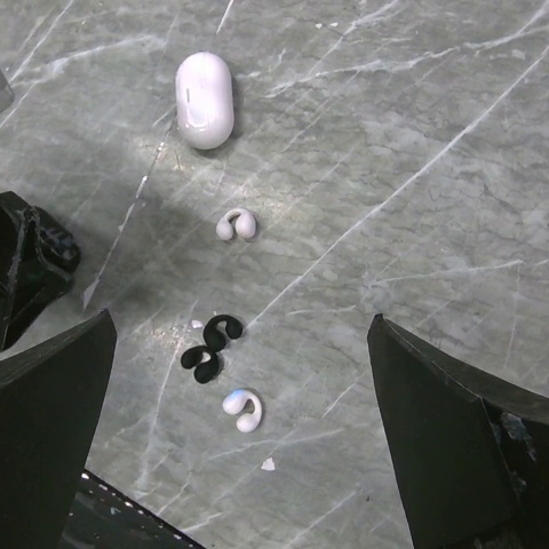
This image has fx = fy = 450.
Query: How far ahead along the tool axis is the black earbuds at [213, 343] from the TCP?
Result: ~77 mm
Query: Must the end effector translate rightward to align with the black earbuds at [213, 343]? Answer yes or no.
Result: no
